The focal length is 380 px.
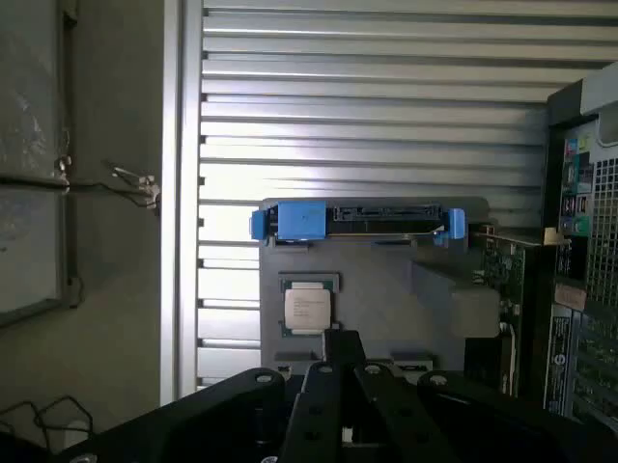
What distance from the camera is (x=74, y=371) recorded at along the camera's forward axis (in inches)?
48.48

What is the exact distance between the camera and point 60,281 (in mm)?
1115

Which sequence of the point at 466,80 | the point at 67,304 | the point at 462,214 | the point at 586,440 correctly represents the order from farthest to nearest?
the point at 67,304 → the point at 466,80 → the point at 462,214 → the point at 586,440

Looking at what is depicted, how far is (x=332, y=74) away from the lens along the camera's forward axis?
36.1cm

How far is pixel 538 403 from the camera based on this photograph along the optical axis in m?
0.356

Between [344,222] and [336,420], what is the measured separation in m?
0.141

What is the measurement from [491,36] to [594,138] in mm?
135

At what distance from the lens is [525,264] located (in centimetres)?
28.1

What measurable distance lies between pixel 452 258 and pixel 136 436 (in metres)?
0.327

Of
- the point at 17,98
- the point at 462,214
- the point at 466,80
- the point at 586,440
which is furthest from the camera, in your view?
the point at 17,98

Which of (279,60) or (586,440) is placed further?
(279,60)

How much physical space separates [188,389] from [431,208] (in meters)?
0.303

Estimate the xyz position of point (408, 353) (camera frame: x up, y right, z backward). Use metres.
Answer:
(-0.112, 0.096, -0.361)

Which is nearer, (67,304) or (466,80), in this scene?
(466,80)

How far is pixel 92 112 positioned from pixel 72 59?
17.6 centimetres

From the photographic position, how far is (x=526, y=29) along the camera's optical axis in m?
0.354

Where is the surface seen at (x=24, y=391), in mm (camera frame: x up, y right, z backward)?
(-514, -938, -1243)

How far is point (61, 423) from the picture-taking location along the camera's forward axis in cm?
124.6

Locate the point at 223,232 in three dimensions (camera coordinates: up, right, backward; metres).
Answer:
(0.003, -0.082, -0.371)

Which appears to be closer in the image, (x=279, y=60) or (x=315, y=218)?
(x=315, y=218)

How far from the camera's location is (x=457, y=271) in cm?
35.4

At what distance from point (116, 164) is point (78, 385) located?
0.733 meters

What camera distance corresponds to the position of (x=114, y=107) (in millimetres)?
1173
